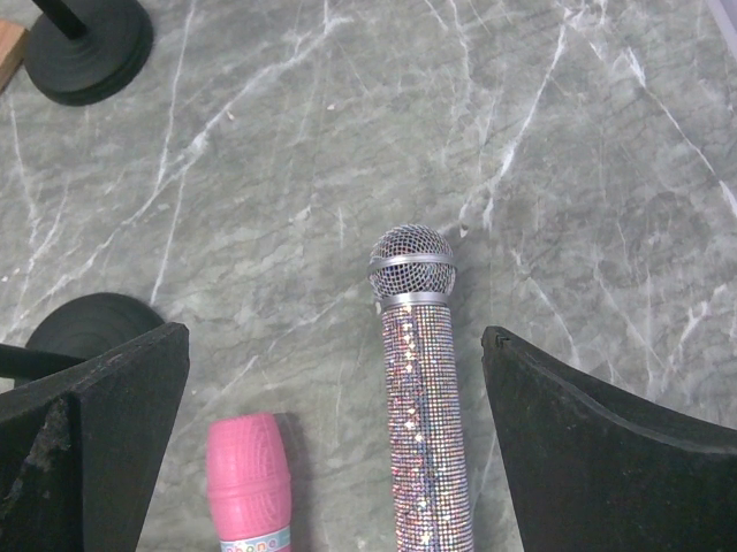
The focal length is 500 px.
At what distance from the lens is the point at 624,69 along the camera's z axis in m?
0.338

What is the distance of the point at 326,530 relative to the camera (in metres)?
0.283

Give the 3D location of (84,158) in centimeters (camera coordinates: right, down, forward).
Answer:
(-22.2, -9.2, 38.0)

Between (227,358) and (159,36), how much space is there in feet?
0.912

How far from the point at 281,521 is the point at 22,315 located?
0.244 meters

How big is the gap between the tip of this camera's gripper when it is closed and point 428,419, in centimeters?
12.8

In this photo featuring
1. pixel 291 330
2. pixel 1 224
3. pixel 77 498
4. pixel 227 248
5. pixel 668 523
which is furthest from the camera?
pixel 1 224

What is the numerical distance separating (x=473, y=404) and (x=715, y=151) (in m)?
0.218

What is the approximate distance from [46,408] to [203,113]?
13.26 inches

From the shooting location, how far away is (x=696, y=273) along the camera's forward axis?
295 mm

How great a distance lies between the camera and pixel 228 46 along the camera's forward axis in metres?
0.391

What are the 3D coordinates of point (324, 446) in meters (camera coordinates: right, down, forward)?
(-0.027, 0.101, 0.296)

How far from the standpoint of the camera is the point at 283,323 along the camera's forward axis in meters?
0.321

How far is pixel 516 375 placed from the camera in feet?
0.391

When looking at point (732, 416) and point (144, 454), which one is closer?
point (144, 454)

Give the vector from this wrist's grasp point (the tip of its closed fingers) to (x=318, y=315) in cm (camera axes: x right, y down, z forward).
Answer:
(-2.2, 0.7, 17.0)

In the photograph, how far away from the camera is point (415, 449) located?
10.06 inches

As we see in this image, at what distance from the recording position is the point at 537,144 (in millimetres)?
331

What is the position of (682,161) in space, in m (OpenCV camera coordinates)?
(0.195, -0.071, 0.315)

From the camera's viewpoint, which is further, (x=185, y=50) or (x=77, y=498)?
(x=185, y=50)

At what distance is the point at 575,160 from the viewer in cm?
32.5

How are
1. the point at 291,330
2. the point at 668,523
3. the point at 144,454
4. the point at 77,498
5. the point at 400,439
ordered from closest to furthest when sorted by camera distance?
the point at 668,523 < the point at 77,498 < the point at 144,454 < the point at 400,439 < the point at 291,330

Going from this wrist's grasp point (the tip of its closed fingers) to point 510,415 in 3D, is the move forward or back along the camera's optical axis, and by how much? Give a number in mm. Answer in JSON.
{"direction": "back", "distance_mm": 26}

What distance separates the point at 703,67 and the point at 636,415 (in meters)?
0.343

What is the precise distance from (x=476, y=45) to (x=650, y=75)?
117 mm

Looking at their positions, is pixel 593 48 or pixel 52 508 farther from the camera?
pixel 593 48

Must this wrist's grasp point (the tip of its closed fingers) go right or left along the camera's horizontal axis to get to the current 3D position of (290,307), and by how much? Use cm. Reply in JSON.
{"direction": "left", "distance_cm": 4.0}
